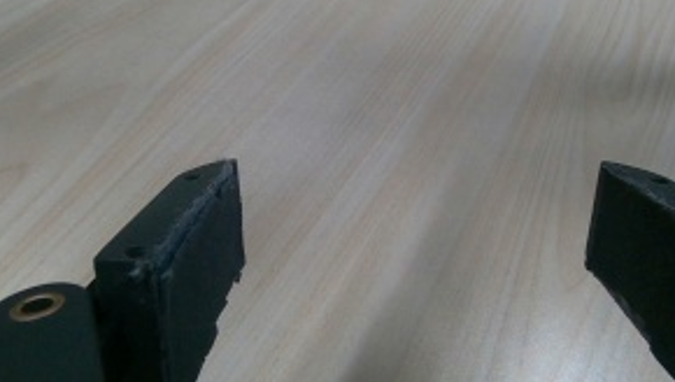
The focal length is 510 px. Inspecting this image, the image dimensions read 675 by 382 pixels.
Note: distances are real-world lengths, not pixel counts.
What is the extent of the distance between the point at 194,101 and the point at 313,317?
9.0 cm

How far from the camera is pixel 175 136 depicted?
0.177m

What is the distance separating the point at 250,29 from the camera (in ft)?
0.681

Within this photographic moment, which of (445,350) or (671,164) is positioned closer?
(445,350)

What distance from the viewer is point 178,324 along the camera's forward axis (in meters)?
0.073

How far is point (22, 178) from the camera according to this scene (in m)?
0.164

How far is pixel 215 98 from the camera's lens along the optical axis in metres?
0.187

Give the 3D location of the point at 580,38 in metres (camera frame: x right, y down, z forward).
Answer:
(0.113, -0.071, 0.223)

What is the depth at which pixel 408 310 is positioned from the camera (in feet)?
0.494

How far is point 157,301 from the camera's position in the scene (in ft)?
0.225

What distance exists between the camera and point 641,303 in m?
0.084

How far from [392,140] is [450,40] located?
6.3 centimetres

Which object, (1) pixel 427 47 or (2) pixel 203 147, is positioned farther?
(1) pixel 427 47

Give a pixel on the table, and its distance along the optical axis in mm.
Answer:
[368, 57], 205 mm

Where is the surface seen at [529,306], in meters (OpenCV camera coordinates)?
(0.059, 0.035, 0.153)

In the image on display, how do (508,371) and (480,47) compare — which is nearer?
(508,371)

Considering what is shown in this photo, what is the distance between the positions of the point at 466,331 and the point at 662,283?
7.6 cm

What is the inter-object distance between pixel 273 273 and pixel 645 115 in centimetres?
16.5
